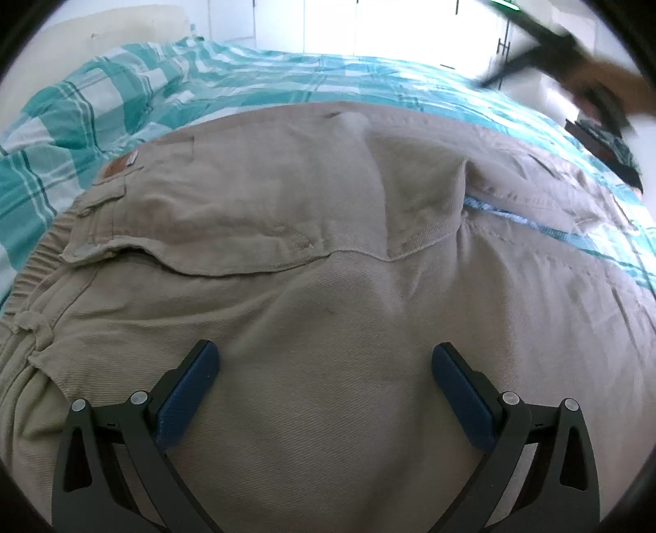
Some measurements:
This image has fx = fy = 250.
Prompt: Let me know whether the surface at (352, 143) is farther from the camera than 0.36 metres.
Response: no

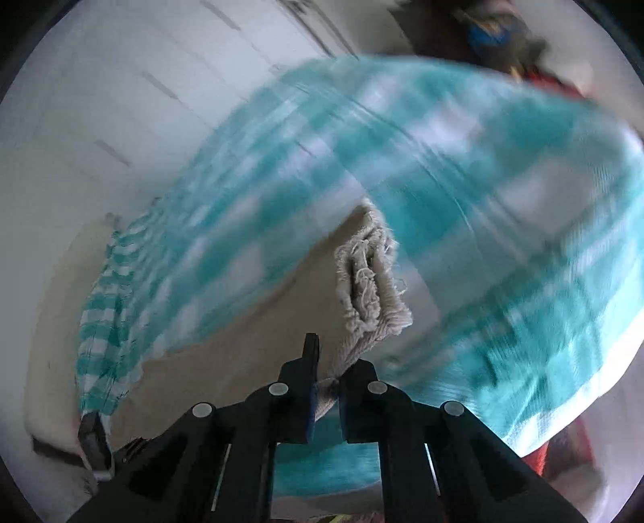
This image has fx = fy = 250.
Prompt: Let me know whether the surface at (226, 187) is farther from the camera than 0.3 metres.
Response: yes

